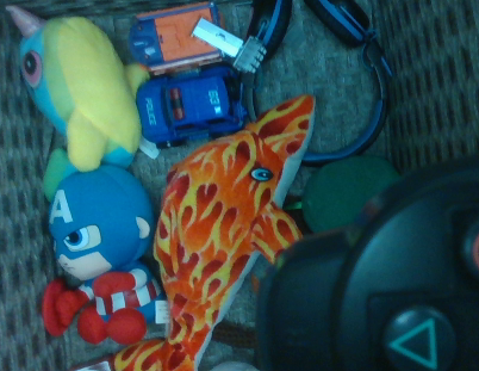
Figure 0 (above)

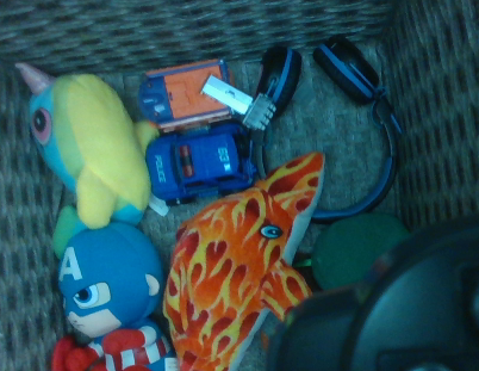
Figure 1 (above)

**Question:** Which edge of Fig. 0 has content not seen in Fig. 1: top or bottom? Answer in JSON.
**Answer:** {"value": "bottom"}

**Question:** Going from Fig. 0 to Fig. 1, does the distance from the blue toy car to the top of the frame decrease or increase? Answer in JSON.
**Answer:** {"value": "increase"}

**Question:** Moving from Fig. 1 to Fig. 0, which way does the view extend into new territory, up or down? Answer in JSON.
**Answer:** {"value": "down"}

